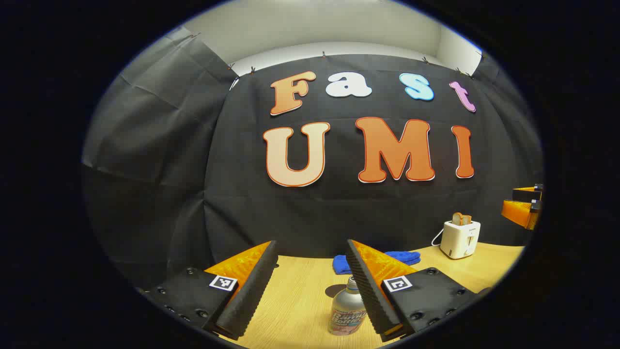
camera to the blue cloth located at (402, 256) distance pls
0.466 m

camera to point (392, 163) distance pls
0.544 m

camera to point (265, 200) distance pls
0.631 m

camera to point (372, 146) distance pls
0.562 m

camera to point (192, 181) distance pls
0.595 m

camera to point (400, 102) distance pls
0.559 m

